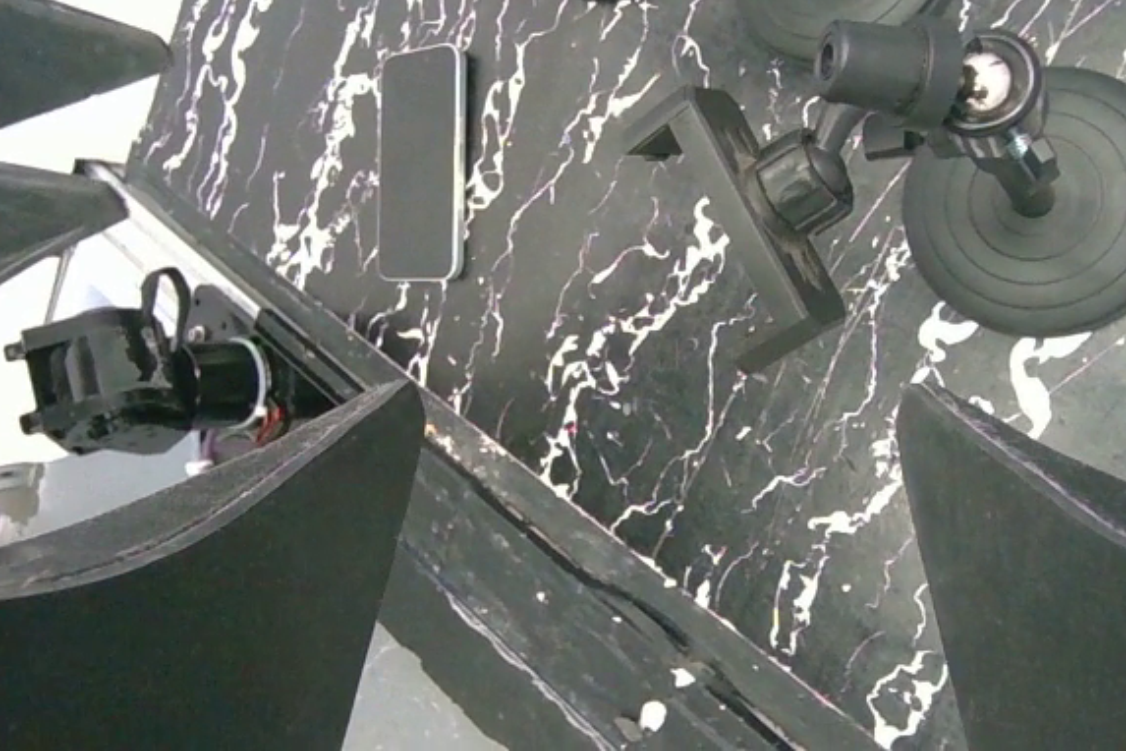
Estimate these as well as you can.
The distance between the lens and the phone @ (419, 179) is 54.2 cm.
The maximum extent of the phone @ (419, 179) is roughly 14.6 cm.
